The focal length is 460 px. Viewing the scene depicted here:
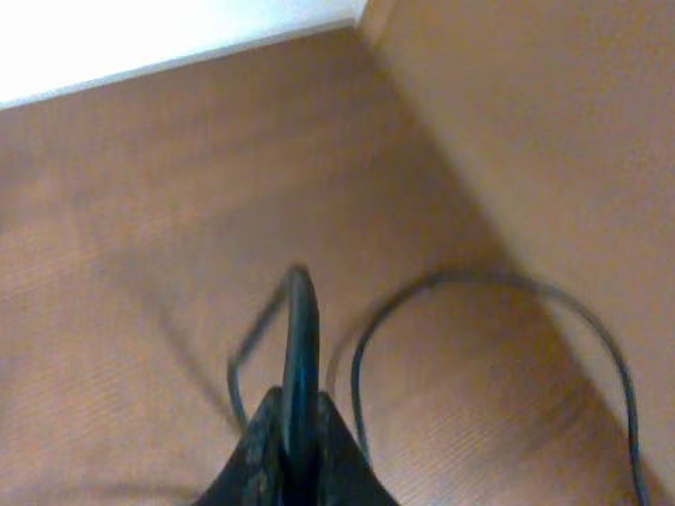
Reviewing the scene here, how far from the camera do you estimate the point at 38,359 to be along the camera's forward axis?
0.278 metres

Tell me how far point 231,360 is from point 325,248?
11.5cm

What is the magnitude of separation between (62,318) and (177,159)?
5.81 inches

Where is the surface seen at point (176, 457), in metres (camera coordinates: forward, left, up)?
(0.282, 0.102, -0.130)

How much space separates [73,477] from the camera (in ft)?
0.857

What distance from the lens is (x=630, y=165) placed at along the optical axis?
1.024 feet

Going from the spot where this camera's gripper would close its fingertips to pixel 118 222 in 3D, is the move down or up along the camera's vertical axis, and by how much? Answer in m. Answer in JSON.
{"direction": "up", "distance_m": 0.057}

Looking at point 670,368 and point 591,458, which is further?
point 591,458

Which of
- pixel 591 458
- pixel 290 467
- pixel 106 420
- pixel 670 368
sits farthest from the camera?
pixel 591 458

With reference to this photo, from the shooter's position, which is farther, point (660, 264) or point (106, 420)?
point (660, 264)

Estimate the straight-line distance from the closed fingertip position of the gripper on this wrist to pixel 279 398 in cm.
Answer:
1.2

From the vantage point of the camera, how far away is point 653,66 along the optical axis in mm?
282

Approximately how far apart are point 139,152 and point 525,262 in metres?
0.338

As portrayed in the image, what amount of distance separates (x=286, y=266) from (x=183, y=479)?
6.34 inches

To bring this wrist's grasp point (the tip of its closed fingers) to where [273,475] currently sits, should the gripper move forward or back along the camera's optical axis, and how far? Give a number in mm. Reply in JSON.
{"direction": "back", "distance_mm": 34}

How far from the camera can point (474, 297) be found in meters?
0.391

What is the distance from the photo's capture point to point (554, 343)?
0.397 metres

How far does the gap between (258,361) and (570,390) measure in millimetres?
255

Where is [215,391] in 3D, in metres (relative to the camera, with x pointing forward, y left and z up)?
(0.303, 0.083, -0.094)

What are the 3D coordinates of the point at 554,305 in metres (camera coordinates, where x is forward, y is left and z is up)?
(0.403, -0.184, -0.045)

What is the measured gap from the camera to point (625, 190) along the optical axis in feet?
1.051

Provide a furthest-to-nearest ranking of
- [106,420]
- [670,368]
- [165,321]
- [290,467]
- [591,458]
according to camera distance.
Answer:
1. [591,458]
2. [670,368]
3. [165,321]
4. [106,420]
5. [290,467]

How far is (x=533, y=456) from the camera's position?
35.3 centimetres

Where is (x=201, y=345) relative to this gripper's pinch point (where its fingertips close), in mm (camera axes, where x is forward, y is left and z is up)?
(217, 87, -30)

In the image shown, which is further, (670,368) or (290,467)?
(670,368)

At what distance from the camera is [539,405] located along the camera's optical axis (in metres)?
0.370

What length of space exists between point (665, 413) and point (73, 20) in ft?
1.685
